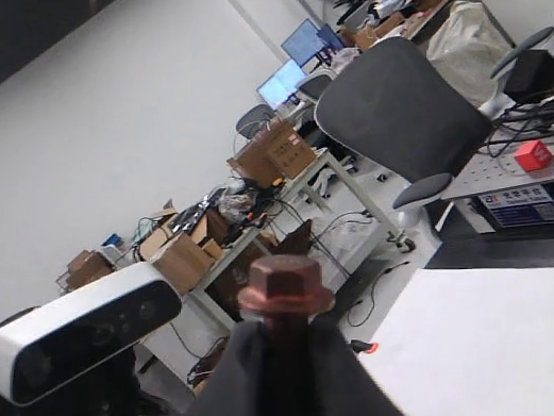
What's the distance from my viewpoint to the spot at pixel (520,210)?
72.5 centimeters

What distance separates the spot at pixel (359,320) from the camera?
212.0 centimeters

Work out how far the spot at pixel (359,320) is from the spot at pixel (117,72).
205.7 centimeters

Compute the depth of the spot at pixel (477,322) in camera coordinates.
62.3 centimeters

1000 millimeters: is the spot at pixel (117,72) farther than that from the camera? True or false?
true

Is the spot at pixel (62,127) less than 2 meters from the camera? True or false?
false

